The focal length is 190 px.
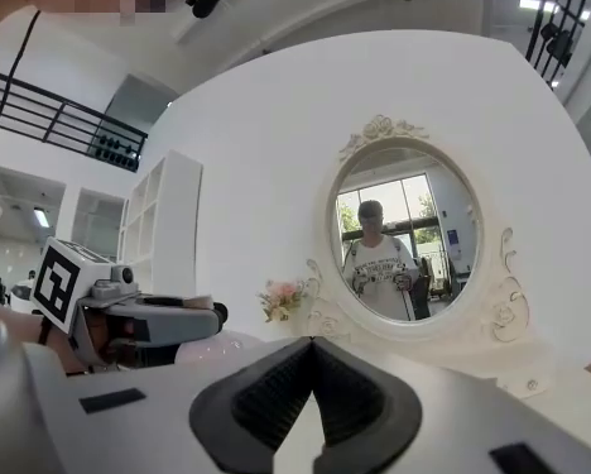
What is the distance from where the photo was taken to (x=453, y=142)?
445 millimetres

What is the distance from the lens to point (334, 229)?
2.125ft

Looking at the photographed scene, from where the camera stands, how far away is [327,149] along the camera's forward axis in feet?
2.274

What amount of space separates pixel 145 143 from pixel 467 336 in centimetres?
411.4

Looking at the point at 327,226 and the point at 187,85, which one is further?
the point at 187,85

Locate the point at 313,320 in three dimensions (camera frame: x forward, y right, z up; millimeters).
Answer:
(597, 58, -277)

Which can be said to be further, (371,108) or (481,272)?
(371,108)

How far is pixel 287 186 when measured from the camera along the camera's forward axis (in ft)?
2.530

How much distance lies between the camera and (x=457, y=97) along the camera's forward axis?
17.74 inches

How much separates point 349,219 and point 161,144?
8.291ft

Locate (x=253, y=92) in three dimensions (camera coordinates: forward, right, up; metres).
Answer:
(1.085, -0.291, 0.944)

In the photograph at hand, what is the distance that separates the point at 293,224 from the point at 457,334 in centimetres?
64.1

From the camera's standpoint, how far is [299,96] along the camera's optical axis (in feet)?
2.756

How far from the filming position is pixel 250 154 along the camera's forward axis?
0.946 metres

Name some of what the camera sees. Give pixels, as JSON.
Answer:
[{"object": "oval mirror", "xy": [400, 233]}]

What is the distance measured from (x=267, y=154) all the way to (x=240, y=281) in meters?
0.602

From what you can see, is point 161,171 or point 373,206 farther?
point 161,171

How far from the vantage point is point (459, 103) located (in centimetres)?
44.7
